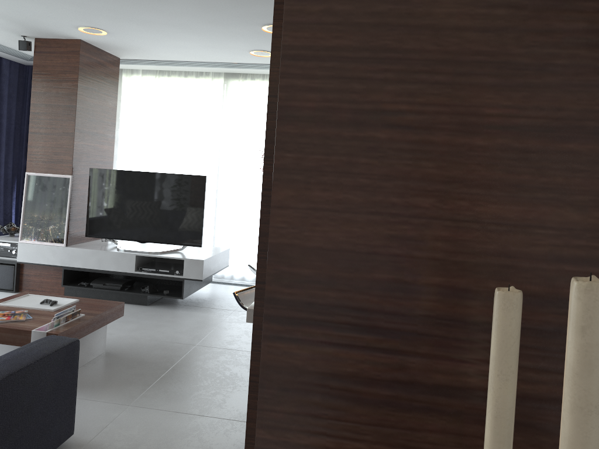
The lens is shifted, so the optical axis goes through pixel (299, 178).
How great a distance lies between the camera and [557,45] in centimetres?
46

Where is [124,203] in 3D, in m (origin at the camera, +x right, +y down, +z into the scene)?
(-1.75, 0.25, 5.18)

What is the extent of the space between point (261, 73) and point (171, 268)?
8.47ft

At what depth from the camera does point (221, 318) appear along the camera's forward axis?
4.73m

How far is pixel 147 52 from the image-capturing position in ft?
18.0

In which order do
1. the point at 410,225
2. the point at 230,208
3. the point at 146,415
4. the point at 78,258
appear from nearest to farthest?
1. the point at 410,225
2. the point at 146,415
3. the point at 78,258
4. the point at 230,208

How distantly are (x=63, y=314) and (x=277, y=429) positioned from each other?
3131 mm

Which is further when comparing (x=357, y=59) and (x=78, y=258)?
(x=78, y=258)

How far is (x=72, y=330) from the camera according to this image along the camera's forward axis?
3.14 metres

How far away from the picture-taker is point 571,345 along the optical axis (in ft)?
0.67

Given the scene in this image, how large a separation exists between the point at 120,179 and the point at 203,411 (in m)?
2.92

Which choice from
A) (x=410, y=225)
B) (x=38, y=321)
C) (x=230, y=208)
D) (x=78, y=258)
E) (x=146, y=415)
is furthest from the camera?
(x=230, y=208)

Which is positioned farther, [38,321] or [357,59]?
[38,321]

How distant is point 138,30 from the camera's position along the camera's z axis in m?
4.63

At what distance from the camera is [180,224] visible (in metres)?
5.08

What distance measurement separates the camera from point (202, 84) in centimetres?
648

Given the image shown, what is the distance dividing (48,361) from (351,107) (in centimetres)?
227

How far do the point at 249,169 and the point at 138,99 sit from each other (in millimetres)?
1732

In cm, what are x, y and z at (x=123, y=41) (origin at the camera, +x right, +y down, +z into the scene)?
(-172, -134, 506)

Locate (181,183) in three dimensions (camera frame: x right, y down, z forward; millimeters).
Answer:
(-1167, 54, 5091)

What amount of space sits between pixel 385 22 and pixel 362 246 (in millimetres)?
210

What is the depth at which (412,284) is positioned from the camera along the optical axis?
477mm
